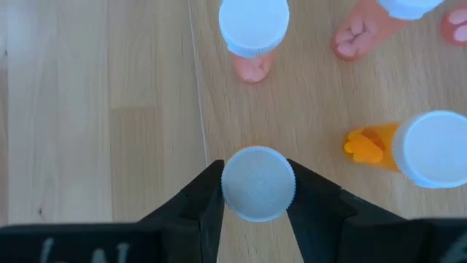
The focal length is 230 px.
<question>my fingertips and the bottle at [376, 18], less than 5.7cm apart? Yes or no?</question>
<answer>no</answer>
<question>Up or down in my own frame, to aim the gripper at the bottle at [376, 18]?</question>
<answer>up</answer>
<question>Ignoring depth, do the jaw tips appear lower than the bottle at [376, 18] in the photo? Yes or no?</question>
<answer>yes</answer>
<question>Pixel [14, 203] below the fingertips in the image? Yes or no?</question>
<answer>yes</answer>
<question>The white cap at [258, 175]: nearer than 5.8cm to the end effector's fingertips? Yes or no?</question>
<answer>yes</answer>
